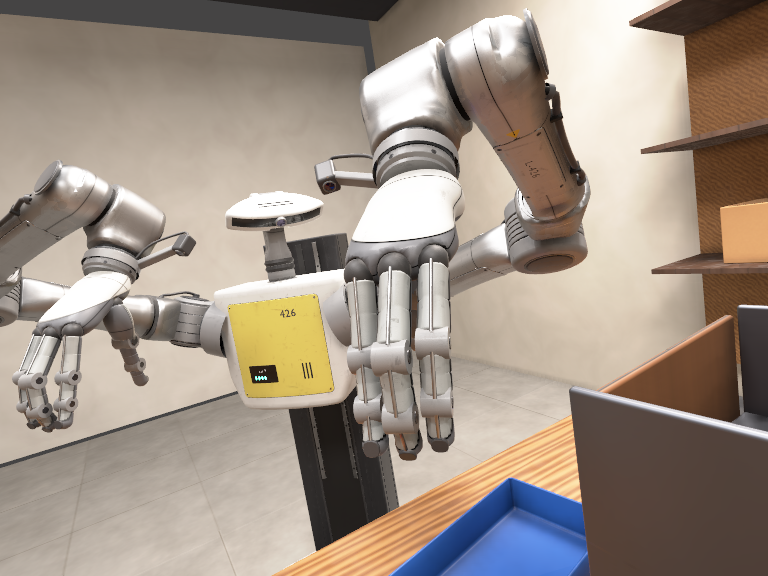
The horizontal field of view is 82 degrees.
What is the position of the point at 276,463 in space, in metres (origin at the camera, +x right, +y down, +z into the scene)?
(-0.621, 1.013, 2.532)

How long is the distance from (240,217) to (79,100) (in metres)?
3.529

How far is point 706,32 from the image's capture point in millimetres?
1884

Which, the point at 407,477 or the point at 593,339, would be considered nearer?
the point at 407,477

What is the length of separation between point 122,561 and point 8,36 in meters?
3.646

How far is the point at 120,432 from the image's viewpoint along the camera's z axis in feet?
11.353

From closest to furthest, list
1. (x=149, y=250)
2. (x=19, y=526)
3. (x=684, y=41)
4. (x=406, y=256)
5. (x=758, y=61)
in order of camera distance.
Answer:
(x=406, y=256) → (x=149, y=250) → (x=758, y=61) → (x=684, y=41) → (x=19, y=526)

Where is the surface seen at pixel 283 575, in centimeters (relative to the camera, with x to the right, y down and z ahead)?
(-14.2, 40.6, 62.0)

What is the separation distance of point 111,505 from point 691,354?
2.860 metres

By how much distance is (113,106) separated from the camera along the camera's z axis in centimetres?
352.5

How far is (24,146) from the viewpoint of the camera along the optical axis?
10.644 feet

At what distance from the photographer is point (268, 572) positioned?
1.673m

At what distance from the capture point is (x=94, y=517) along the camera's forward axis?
2.267 m

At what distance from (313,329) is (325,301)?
0.212 ft

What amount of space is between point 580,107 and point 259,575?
280.8 cm

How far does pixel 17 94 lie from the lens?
321.8 centimetres

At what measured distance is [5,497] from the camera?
8.720ft

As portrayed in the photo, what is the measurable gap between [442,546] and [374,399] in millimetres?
445

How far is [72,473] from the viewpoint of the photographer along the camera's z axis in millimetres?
2845

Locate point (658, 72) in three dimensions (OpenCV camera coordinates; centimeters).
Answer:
(135.1, -106.0, 215.8)

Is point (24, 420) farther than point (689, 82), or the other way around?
point (24, 420)

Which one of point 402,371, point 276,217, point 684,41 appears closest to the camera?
point 402,371

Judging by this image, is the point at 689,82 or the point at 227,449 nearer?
the point at 689,82
